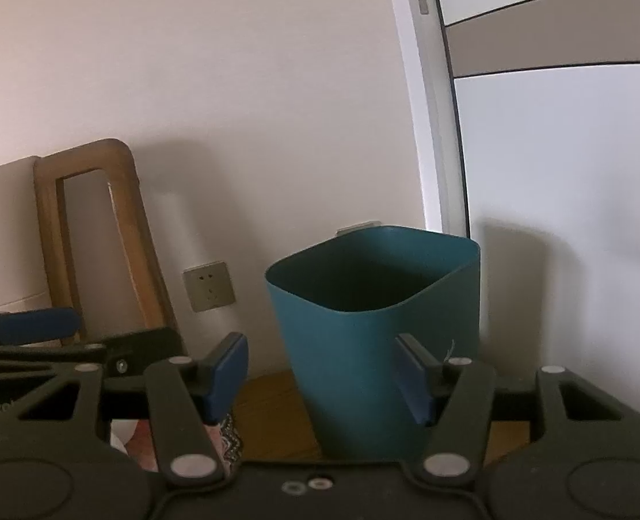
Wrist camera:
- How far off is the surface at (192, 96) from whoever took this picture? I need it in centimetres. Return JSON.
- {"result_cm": 61.0}
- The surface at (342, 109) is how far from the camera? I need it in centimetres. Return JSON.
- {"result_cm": 67.4}
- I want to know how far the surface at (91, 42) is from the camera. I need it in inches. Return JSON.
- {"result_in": 21.4}
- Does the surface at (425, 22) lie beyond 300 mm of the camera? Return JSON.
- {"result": true}
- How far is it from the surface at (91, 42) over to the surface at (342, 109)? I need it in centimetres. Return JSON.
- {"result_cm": 43.3}
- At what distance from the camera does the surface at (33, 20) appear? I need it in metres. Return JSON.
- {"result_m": 0.504}
